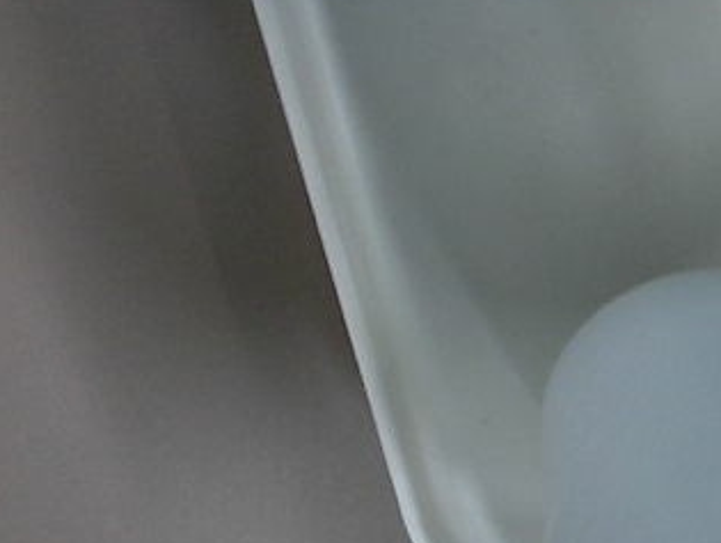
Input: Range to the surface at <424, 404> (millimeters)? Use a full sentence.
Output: The surface at <424, 404> is at a depth of 201 millimeters.
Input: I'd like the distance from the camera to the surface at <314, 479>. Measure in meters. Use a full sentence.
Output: Along the camera's viewing axis, the surface at <314, 479> is 0.207 meters out.
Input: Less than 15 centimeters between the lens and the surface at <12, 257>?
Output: No.
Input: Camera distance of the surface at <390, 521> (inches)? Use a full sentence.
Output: In this image, the depth of the surface at <390, 521> is roughly 8.2 inches.
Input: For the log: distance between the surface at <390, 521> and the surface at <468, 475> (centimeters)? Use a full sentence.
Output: The vector from the surface at <390, 521> to the surface at <468, 475> has a length of 1.8 centimeters.
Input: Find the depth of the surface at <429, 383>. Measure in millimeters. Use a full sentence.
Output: From the viewpoint of this photo, the surface at <429, 383> is 200 millimeters away.
